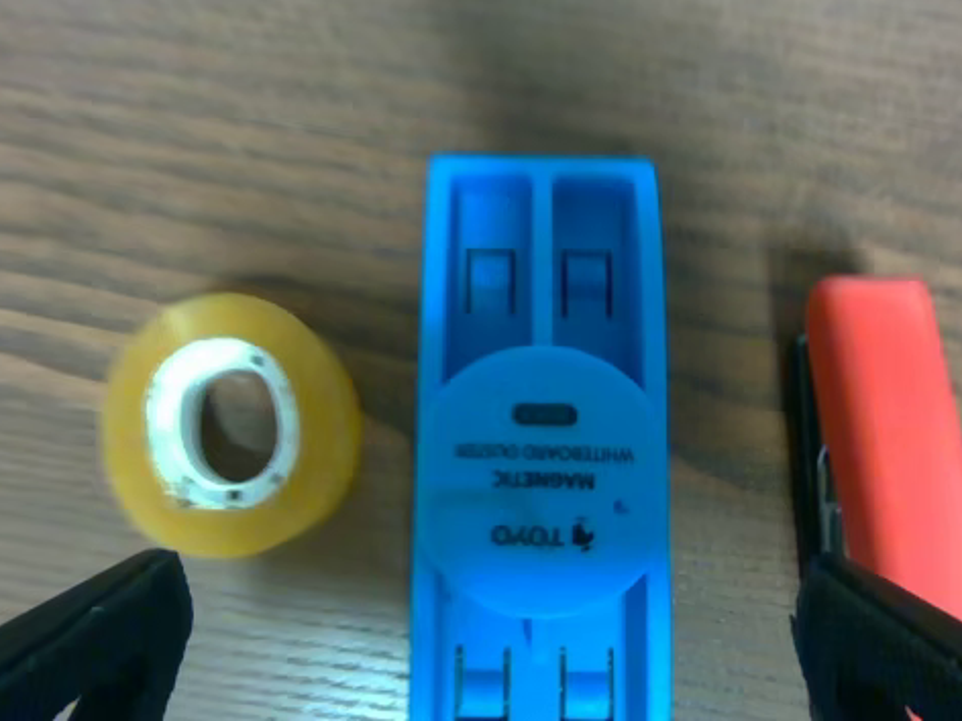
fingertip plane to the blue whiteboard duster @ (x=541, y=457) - 3.8 centimetres
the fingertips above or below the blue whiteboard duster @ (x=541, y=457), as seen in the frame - Below
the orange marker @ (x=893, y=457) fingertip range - 8.6 centimetres
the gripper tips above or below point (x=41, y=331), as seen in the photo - Below
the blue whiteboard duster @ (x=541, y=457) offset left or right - Right by 1.1 centimetres
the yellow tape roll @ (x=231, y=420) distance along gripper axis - 6.5 centimetres
